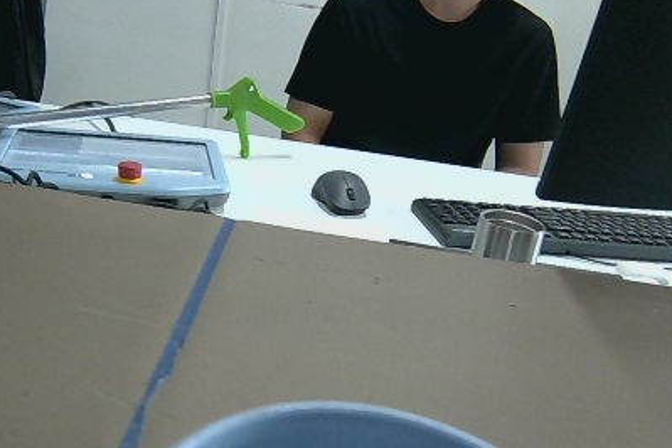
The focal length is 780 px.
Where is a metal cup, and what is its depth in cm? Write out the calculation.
Position in the image: (507, 234)
Endpoints: (477, 228), (539, 244)
Apparent size = sqrt((539 - 477)**2 + (244 - 228)**2) = 64 px
Physical size ~ 5.4 cm
Depth = focal length * physical size / apparent size = 780 * 5.4 / 64 = 65.8 cm
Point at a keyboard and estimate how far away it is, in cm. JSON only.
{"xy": [578, 231], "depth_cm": 101.0}
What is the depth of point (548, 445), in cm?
41.3
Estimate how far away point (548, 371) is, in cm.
48.7
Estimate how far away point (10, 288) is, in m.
0.499
